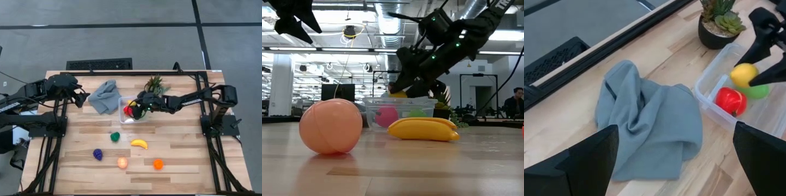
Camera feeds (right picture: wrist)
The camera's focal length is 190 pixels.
| 3D dist the red fruit @ [730, 101] to the point at [716, 131] | 6.8 cm |
| 3D dist the point at [737, 139] to the point at [545, 153] | 33.0 cm |
| 3D dist the point at [579, 176] to the point at [731, 22] | 45.7 cm |
